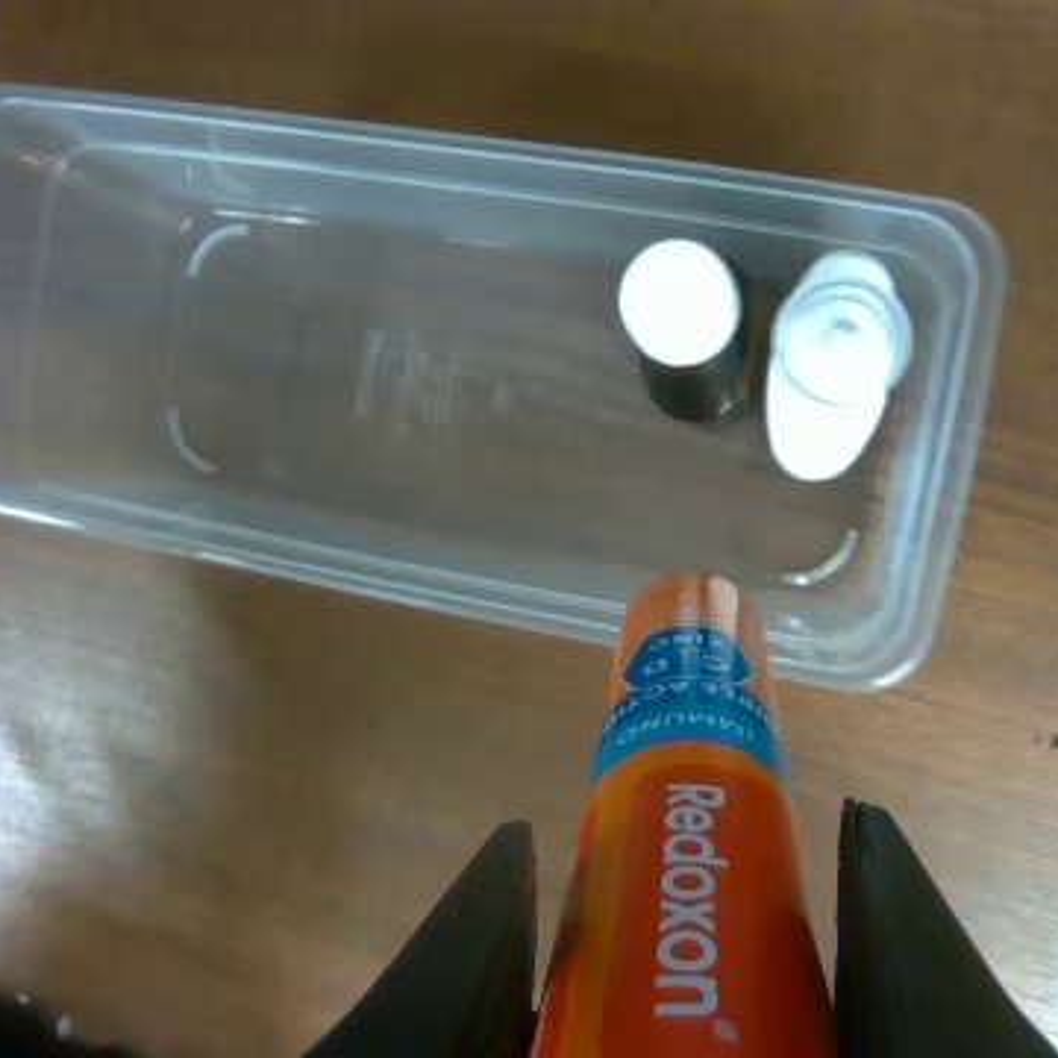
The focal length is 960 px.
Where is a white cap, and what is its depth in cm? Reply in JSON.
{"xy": [841, 324], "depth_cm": 24.0}
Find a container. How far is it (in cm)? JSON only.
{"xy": [280, 357], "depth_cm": 38.7}
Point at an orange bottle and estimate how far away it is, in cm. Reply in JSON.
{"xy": [686, 959], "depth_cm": 7.4}
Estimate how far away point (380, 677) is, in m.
0.388
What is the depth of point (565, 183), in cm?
28.0
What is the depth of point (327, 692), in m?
0.392
